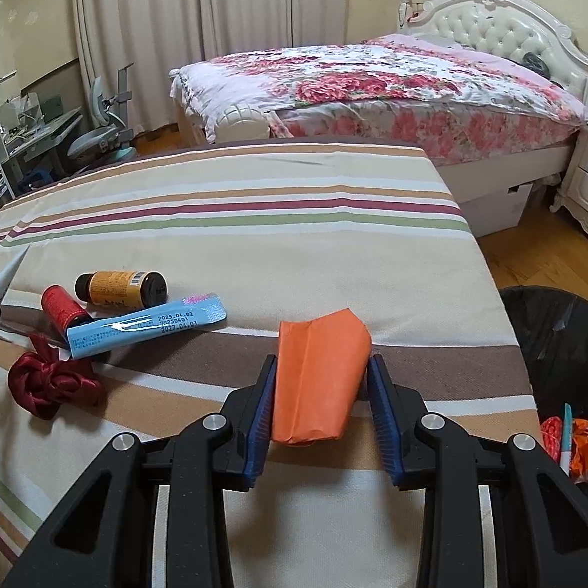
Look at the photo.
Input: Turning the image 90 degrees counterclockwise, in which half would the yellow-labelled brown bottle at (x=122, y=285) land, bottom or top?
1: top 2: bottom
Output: 2
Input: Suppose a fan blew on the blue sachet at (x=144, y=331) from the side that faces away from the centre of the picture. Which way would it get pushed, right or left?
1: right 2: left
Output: 1
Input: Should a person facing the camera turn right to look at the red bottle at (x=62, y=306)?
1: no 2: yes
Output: 2
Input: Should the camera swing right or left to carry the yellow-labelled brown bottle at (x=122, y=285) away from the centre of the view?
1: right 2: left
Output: 1
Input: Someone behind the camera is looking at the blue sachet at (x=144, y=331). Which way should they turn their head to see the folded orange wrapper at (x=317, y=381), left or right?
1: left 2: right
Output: 2
